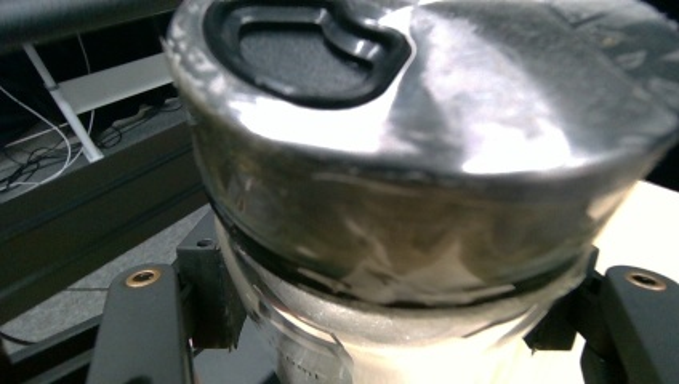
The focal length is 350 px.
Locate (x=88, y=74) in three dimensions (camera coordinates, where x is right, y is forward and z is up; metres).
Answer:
(-1.164, 1.598, 0.548)

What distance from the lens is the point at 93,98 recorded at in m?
1.650

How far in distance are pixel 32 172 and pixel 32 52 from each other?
60.1 centimetres

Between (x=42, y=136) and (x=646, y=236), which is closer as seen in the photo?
(x=646, y=236)

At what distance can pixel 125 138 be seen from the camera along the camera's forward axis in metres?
1.886

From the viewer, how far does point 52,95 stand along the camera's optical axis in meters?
1.625

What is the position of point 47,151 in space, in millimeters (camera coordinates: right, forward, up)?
(-1544, 1818, 217)

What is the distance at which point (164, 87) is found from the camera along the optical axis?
6.714ft

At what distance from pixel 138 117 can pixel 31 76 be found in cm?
53.3

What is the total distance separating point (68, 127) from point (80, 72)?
14.14 inches

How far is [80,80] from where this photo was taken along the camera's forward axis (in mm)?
1577

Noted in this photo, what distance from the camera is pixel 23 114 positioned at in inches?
65.54

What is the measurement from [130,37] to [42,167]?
0.776 metres

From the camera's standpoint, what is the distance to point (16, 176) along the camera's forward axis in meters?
1.652

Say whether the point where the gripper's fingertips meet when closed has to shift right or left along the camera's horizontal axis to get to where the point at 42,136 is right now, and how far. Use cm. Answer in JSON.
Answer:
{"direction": "left", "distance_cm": 154.0}

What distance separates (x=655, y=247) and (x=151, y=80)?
2065mm

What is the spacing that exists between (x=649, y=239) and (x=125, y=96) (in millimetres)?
2046

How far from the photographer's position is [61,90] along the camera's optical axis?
1.535 meters

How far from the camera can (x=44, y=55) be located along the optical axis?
1.463 m

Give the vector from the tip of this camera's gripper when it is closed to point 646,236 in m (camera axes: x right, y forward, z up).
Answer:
(0.341, 0.281, -0.043)

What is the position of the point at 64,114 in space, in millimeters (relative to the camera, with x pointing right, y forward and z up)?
(-1243, 1558, 353)
